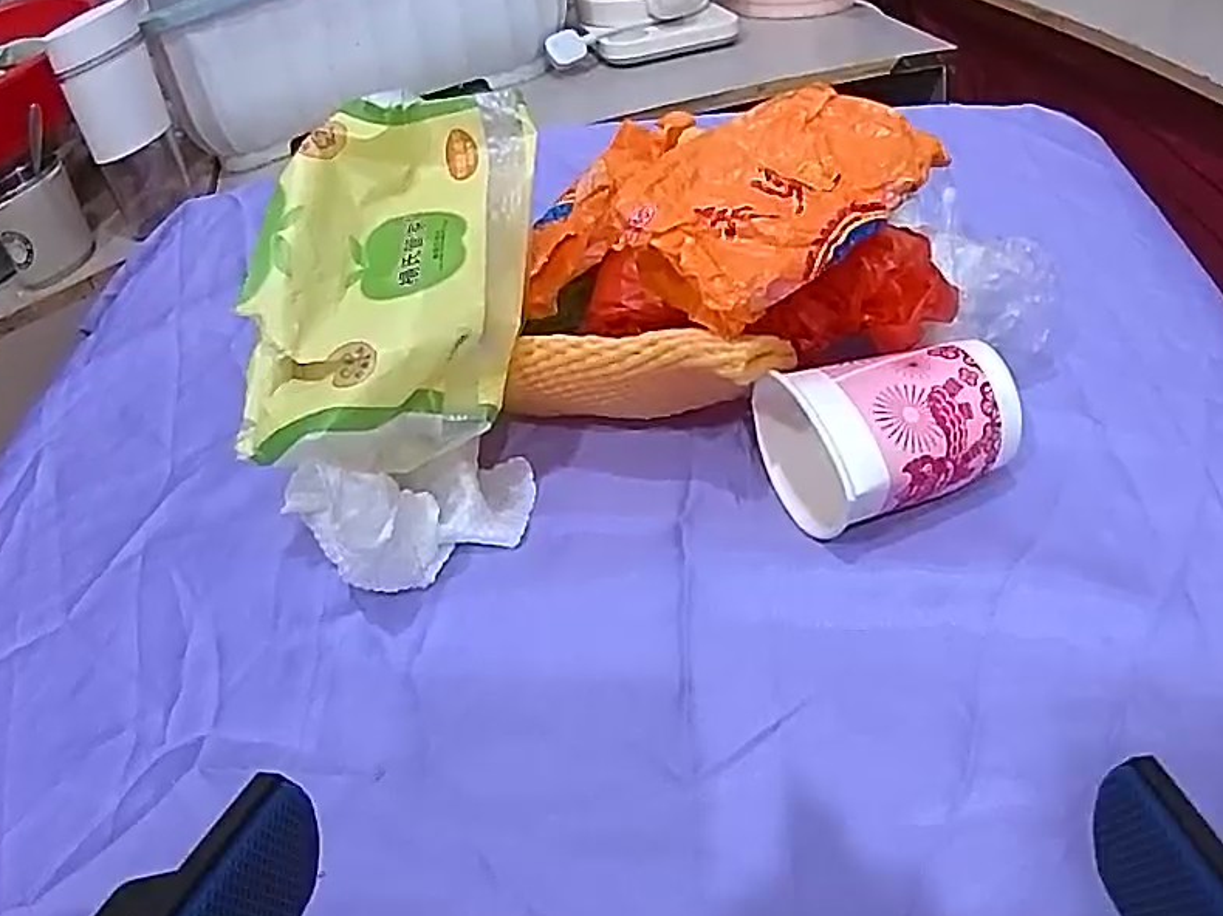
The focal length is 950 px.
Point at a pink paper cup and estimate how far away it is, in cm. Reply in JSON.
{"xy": [890, 434], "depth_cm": 31.7}
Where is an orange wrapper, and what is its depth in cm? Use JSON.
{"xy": [743, 209], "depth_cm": 34.4}
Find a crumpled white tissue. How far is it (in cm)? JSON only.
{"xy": [411, 519], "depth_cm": 33.6}
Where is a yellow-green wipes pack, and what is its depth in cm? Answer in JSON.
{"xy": [380, 279], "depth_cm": 32.8}
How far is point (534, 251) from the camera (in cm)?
39.6
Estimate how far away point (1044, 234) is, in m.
0.495
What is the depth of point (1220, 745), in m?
0.268
